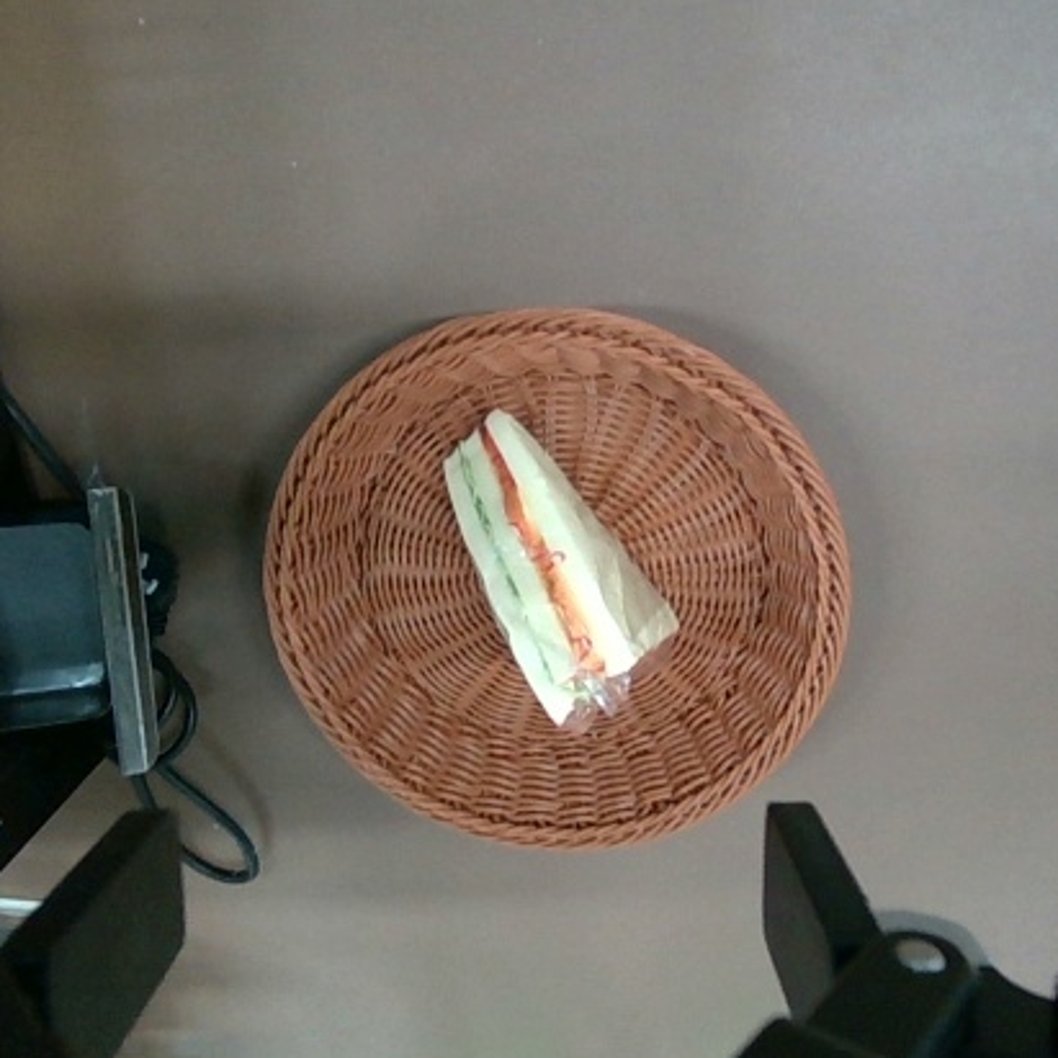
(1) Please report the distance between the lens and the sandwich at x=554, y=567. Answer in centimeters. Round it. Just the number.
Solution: 45
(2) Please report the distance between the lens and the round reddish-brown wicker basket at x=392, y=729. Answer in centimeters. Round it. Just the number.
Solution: 55
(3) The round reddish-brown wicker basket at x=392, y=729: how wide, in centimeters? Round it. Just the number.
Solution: 29
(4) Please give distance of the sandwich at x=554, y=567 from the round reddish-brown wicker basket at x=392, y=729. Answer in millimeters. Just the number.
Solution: 167
